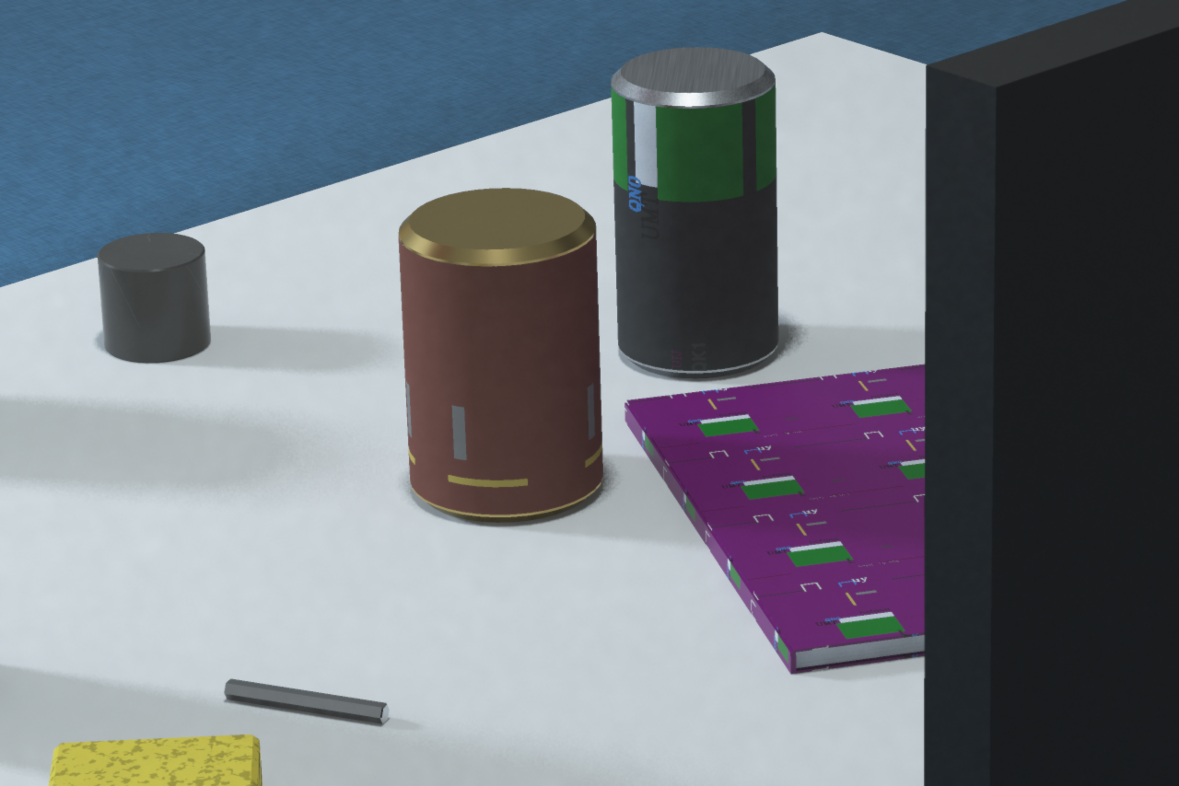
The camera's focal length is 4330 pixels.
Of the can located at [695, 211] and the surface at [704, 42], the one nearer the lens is the can located at [695, 211].
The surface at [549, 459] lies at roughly 1.6 metres from the camera.
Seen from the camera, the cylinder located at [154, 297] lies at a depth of 1.8 metres.
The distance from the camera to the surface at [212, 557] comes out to 1.6 metres.
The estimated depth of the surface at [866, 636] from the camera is 1.5 metres.
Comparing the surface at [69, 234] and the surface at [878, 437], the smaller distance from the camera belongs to the surface at [878, 437].
